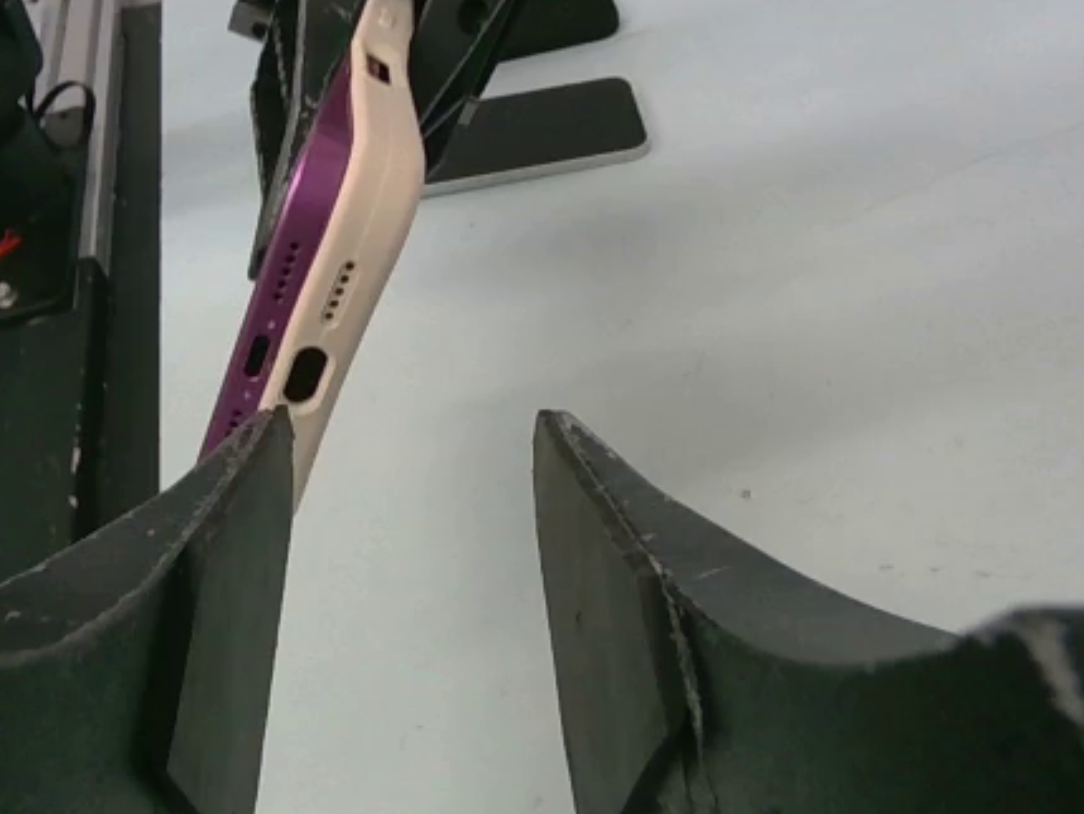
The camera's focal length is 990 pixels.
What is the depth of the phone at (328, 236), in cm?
14.8
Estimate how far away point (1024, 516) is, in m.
0.37
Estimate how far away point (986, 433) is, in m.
0.39
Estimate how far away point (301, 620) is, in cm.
40.1
